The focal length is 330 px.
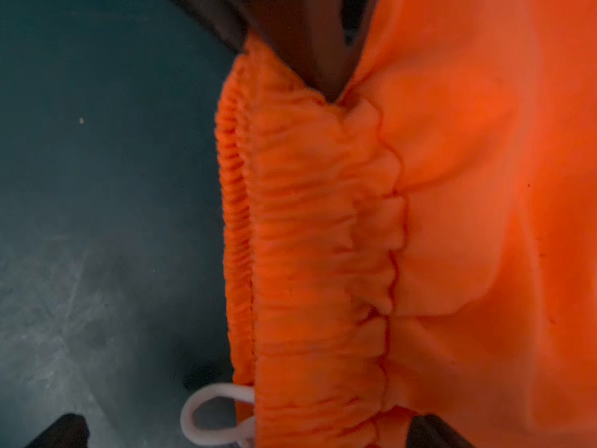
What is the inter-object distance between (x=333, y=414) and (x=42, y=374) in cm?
12.5

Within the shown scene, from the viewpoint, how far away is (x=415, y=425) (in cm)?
9.6

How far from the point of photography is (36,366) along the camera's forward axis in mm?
125

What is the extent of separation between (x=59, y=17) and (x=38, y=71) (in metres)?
0.03

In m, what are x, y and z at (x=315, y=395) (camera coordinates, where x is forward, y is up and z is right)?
(0.104, -0.050, 0.005)

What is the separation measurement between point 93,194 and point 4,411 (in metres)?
0.10

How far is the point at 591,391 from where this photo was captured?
0.474ft

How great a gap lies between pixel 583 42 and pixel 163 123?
0.596 ft

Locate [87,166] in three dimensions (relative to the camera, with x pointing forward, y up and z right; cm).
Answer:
(14.4, 2.6, -10.0)

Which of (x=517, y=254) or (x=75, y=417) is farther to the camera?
(x=517, y=254)

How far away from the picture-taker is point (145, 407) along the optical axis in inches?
5.43

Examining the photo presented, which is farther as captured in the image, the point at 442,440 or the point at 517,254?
the point at 517,254

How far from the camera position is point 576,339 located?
0.15 m

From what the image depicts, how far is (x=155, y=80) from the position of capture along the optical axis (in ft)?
0.53

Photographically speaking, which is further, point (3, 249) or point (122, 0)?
point (122, 0)

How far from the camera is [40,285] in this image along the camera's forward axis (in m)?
0.13

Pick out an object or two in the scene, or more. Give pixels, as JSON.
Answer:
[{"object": "waistband", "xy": [313, 289]}]

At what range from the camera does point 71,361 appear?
0.13m
